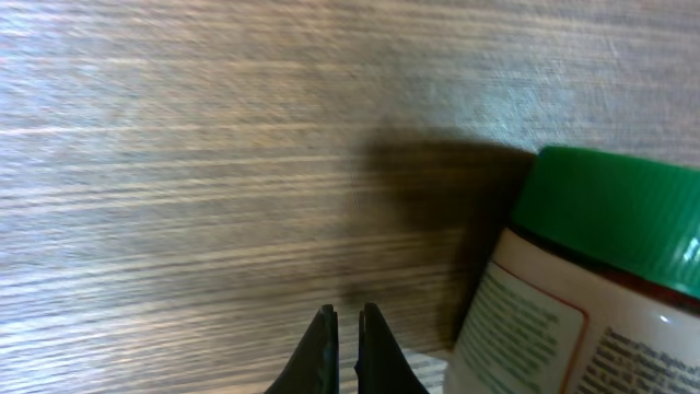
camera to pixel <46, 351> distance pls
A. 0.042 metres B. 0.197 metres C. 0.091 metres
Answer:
C.
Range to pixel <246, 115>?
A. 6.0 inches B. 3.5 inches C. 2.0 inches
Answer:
B.
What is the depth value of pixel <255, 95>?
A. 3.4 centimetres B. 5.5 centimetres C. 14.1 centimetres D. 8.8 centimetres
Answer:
D.
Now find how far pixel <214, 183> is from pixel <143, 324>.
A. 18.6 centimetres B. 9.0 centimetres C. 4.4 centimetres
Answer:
C.
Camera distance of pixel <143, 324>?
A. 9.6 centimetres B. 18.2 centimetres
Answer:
A.
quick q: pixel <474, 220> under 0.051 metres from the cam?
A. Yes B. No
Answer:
B.
